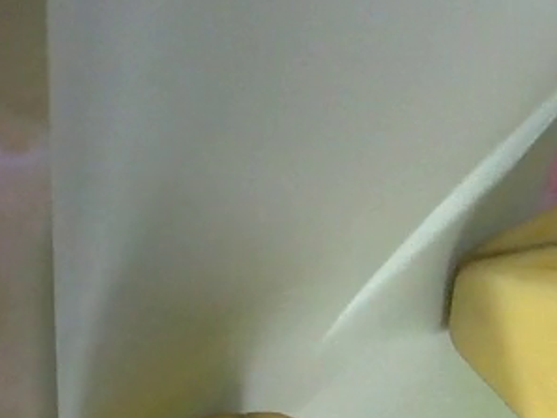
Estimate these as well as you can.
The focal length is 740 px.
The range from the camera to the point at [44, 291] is 7 cm.
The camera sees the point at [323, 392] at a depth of 11 cm.
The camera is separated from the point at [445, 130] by 11 cm.
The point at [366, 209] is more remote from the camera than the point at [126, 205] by 3 cm.
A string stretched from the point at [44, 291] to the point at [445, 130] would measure 6 cm.
